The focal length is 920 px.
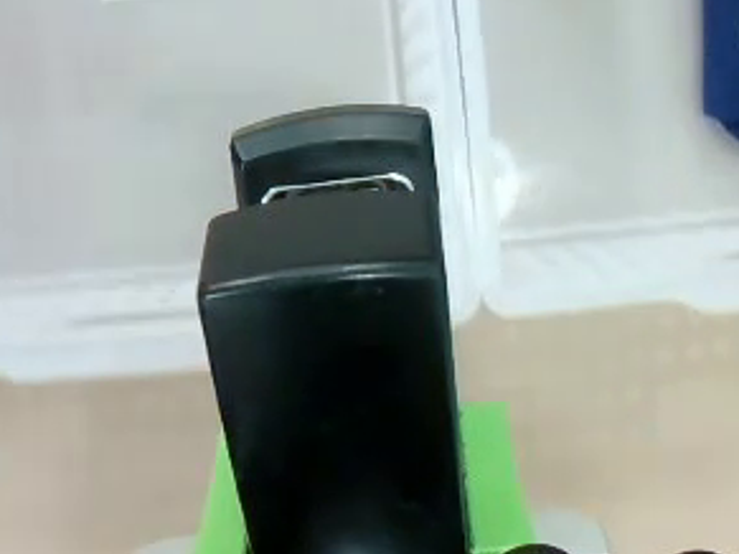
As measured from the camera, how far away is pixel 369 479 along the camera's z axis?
0.109 m

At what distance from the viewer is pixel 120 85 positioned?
12.94 inches

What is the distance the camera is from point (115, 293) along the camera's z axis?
323 millimetres

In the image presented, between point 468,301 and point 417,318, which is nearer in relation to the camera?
point 417,318

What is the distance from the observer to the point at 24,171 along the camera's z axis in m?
0.332

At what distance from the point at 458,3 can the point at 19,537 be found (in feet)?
0.884

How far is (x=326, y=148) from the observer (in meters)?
0.136

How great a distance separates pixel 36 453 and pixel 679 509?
26.0 cm

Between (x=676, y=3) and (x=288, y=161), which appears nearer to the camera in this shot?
(x=288, y=161)

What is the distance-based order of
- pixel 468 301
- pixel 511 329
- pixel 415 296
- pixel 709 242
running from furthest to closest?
1. pixel 511 329
2. pixel 709 242
3. pixel 468 301
4. pixel 415 296

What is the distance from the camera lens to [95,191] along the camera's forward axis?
0.333m

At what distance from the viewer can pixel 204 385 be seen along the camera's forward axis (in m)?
0.345

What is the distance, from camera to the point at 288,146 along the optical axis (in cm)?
13.6

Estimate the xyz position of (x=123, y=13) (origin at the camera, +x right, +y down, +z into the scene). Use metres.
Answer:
(-0.092, -0.098, 0.325)

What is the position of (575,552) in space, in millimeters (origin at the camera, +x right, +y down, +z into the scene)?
(28, 37, 118)

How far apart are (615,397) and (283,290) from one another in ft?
0.900

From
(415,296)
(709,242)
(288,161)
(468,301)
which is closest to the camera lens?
(415,296)

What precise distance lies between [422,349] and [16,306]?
25.5cm

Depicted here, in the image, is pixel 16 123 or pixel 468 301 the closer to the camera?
pixel 468 301

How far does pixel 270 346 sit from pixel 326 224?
0.016 meters

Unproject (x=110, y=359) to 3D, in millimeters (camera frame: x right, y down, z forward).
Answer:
(-77, 25, 268)

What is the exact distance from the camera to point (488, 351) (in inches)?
13.65

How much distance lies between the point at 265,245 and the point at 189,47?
0.242 meters
